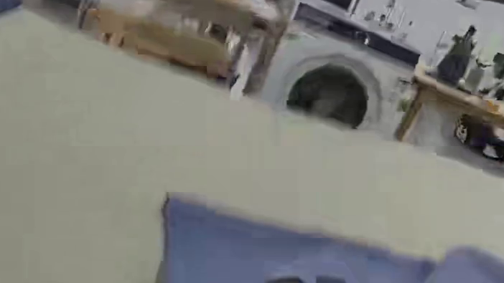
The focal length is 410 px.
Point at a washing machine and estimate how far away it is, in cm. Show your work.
Pixel: (339, 72)
Endpoints: (277, 46), (405, 103)
Size in the image = sqrt((405 - 277)**2 + (103 - 46)**2) = 140 px
Real size ~ 61.6 cm
Depth = focal length * real size / size in the image = 410 * 61.6 / 140 = 180.4 cm
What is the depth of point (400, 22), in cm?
868.3
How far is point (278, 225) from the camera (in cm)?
57.9
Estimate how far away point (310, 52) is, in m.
1.64
